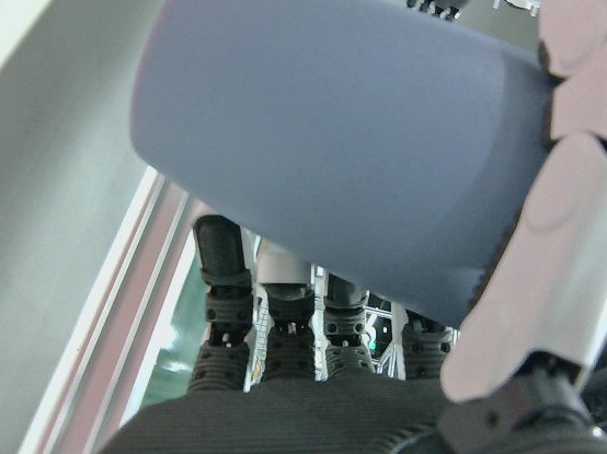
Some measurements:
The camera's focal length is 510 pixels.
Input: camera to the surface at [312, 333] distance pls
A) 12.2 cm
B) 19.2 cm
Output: B) 19.2 cm
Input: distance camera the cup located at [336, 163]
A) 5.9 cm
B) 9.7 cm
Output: B) 9.7 cm
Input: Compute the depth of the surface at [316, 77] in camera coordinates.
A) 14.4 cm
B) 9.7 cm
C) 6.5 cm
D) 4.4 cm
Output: B) 9.7 cm
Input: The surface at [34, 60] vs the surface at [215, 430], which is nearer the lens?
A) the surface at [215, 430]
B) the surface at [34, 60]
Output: A) the surface at [215, 430]
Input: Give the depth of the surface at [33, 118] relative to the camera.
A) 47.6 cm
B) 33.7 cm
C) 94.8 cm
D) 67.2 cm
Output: A) 47.6 cm
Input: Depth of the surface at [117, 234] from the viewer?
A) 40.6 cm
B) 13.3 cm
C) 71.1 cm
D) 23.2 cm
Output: C) 71.1 cm
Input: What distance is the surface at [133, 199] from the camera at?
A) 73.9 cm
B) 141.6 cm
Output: A) 73.9 cm
